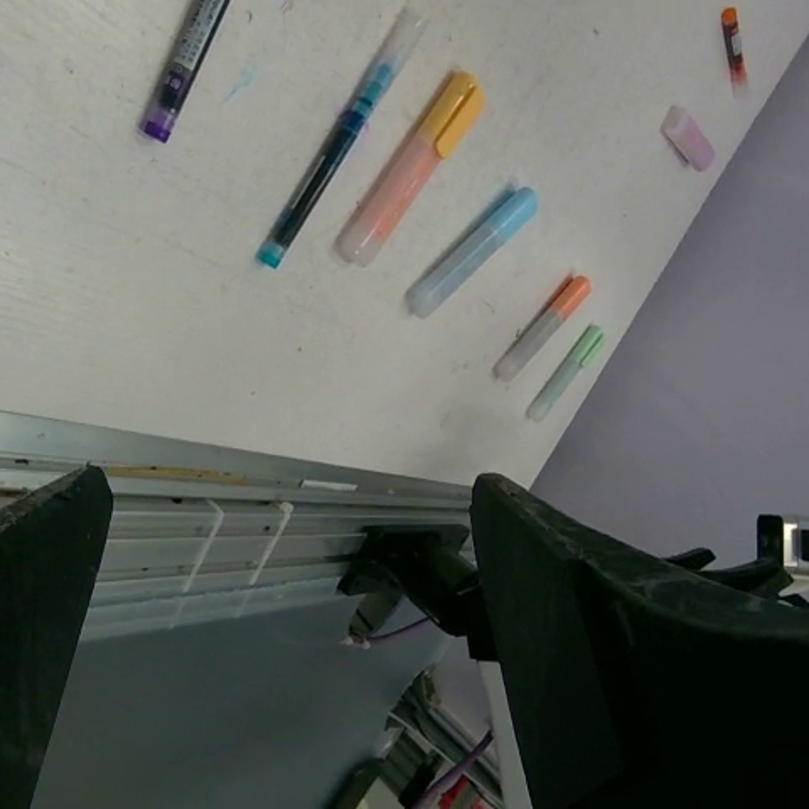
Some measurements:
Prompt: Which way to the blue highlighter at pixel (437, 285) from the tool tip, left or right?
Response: Right.

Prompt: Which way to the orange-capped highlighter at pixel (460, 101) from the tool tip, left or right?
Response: Right.

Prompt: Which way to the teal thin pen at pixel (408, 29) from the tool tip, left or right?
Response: Right.

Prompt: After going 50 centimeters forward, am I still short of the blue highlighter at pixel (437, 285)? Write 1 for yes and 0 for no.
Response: 0

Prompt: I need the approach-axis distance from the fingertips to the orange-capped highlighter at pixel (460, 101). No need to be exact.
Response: ~27 centimeters.

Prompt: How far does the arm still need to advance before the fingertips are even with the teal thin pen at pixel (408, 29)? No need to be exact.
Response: ~27 centimeters.

